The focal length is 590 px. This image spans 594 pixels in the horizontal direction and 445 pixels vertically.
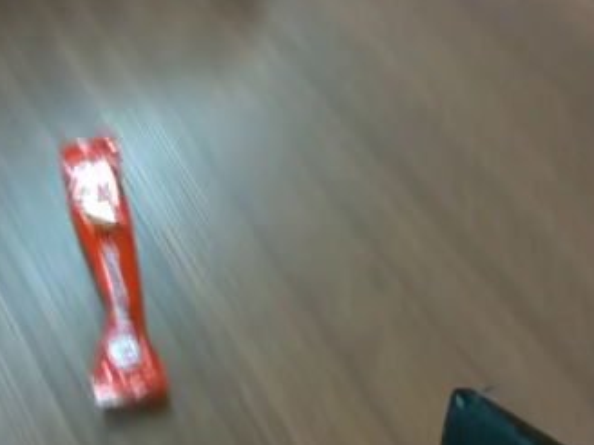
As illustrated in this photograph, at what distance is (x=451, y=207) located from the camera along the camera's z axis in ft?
1.19

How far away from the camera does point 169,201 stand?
32.9 cm

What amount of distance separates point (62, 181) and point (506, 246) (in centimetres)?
25.8

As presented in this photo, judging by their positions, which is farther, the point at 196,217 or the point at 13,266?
the point at 196,217

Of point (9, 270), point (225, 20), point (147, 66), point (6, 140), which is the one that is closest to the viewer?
point (9, 270)

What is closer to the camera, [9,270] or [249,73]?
[9,270]

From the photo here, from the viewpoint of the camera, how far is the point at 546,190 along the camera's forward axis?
1.253 ft

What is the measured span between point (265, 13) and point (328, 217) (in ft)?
0.52

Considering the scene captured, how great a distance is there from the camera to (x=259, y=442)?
0.935ft

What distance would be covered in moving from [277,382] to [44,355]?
11.8cm

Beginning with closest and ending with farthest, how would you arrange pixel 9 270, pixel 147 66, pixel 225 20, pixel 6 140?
pixel 9 270 < pixel 6 140 < pixel 147 66 < pixel 225 20

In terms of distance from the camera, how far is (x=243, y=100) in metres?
0.37

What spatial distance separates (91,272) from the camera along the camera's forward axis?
0.984 feet

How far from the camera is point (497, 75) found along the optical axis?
417 millimetres

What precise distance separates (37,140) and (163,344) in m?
0.14

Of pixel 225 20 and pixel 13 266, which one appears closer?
pixel 13 266

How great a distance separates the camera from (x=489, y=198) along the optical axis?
371 millimetres

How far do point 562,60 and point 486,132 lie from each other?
0.306 feet

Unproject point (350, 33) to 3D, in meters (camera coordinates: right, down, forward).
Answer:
(0.036, -0.131, 0.411)

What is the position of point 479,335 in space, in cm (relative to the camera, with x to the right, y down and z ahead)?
(9.5, 6.0, 33.2)

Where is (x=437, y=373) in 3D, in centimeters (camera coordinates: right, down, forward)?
(7.0, 7.7, 31.8)

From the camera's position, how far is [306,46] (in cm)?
39.9

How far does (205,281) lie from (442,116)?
0.623 feet
